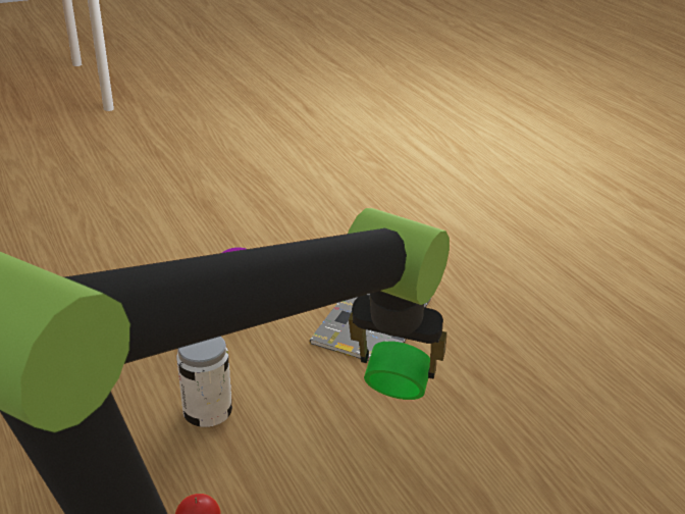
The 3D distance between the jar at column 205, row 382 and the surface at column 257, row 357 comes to 0.22 m.
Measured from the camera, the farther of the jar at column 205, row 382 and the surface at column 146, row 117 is the surface at column 146, row 117.
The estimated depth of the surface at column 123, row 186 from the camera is 2.04 m.
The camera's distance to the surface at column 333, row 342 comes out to 1.55 m.
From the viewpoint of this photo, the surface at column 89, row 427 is 0.57 m away.
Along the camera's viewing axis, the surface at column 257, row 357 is 1.52 m out.
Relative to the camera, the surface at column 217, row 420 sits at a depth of 1.37 m.
